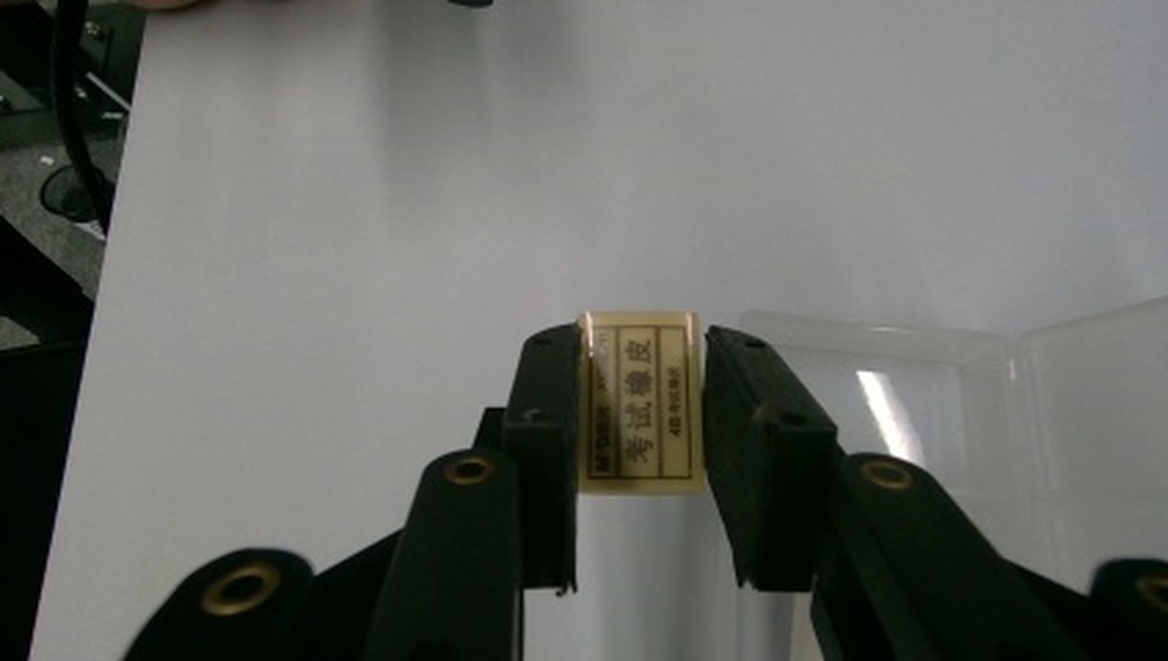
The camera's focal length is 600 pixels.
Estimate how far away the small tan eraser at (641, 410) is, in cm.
8.7
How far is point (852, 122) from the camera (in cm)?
20.8
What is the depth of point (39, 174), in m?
1.054
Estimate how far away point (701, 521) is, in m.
0.162
